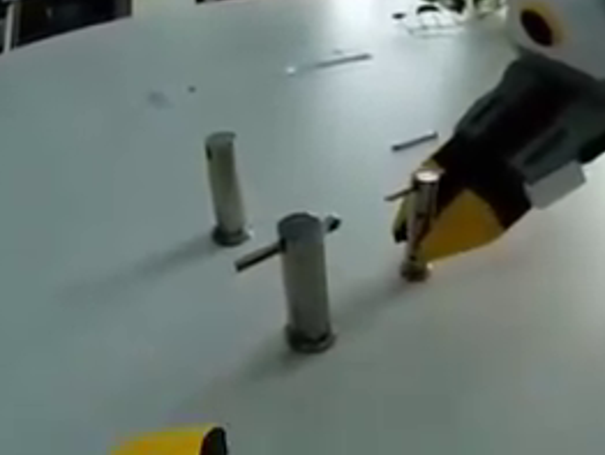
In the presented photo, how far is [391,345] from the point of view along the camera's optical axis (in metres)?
0.232

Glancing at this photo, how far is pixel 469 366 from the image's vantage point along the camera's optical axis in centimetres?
21.6

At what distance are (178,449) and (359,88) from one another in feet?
1.579

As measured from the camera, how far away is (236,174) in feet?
0.937

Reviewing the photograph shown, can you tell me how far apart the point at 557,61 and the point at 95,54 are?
728 millimetres

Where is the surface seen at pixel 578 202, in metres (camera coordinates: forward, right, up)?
(0.328, 0.207, 0.020)

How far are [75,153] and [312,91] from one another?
26.4 cm

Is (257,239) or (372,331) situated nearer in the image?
(372,331)

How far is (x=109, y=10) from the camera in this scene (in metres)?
2.680

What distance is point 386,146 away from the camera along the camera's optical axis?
1.337 ft

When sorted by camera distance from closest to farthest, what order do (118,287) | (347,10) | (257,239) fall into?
(118,287) → (257,239) → (347,10)

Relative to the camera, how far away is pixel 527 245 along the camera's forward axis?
28.8 cm

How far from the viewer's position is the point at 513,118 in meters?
0.246

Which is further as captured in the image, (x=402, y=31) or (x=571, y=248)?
(x=402, y=31)

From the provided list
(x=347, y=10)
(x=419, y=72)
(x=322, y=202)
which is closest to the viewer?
(x=322, y=202)

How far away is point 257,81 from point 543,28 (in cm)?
39.5

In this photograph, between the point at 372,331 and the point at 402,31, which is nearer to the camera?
the point at 372,331

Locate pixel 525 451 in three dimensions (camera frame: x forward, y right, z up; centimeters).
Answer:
(17.4, 8.6, -9.6)

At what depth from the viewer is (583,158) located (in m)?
0.216

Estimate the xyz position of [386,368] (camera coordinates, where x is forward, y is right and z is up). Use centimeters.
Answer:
(22.0, 3.7, -6.5)

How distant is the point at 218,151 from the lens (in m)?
0.272

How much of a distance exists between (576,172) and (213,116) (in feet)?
1.155

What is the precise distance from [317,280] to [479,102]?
0.483ft
